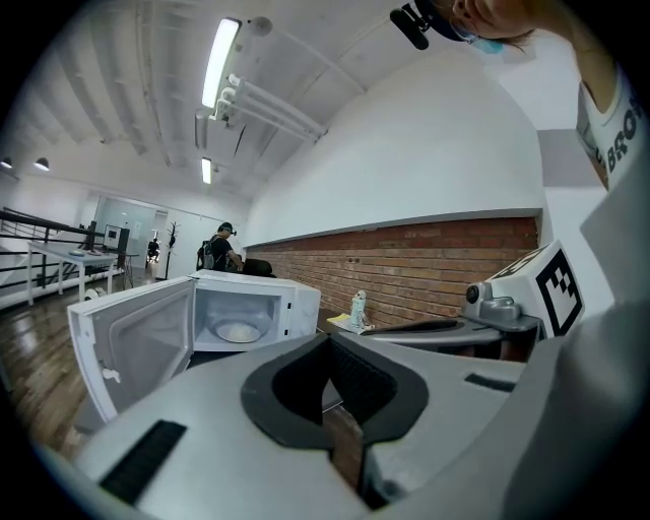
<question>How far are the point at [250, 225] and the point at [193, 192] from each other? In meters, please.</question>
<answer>1.99 meters</answer>
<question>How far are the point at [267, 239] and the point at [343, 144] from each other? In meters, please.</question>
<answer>1.84 meters</answer>
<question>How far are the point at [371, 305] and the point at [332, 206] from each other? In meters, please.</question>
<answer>0.85 meters</answer>
